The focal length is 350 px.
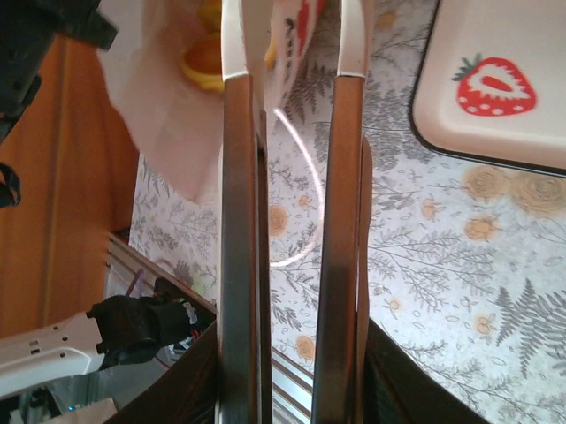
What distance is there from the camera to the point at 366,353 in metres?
0.080

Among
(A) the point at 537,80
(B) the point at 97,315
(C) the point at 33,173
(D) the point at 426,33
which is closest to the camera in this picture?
(A) the point at 537,80

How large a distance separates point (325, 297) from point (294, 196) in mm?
342

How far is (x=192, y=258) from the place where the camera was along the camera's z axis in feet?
1.832

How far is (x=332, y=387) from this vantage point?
0.243 ft

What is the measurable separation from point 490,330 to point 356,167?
27.3 cm

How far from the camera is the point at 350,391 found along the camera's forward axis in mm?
74

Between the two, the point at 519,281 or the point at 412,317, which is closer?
the point at 519,281

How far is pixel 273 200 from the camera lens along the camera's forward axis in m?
0.440

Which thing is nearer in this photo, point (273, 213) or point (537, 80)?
point (537, 80)

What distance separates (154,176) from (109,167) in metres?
0.146

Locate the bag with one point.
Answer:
[160,116]

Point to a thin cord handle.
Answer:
(315,177)

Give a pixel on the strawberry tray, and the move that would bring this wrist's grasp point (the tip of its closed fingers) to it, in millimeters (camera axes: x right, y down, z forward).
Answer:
[495, 88], offset (168, -134, 179)

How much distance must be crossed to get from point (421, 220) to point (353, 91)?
25.9 cm

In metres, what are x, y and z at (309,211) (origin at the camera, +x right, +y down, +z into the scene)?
(0.029, -0.004, 0.403)

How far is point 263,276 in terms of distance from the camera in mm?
82

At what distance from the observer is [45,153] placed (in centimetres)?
61.4

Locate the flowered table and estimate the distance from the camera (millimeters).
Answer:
(424, 266), 317 millimeters

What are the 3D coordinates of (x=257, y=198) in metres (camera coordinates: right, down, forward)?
(-0.006, -0.004, 0.084)

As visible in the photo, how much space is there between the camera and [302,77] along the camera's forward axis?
397 mm
